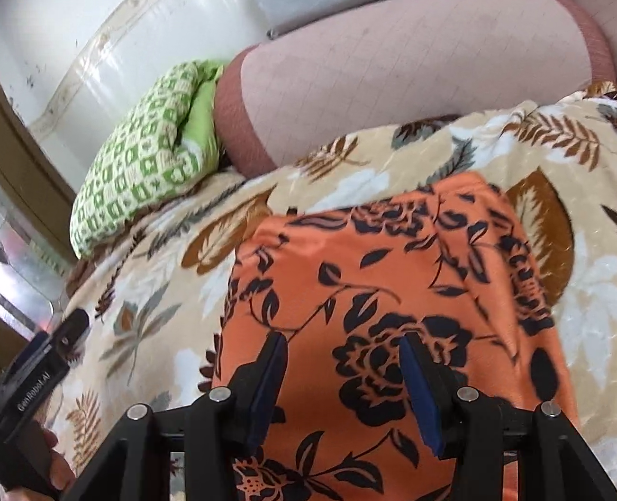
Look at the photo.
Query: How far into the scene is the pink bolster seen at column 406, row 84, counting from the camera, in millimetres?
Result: 376
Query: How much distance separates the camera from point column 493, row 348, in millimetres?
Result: 119
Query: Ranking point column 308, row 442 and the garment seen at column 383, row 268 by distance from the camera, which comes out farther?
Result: garment seen at column 383, row 268
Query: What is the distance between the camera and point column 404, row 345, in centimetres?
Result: 10.6
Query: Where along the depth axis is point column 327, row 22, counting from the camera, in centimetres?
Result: 40.5
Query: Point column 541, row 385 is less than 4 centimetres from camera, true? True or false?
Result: false
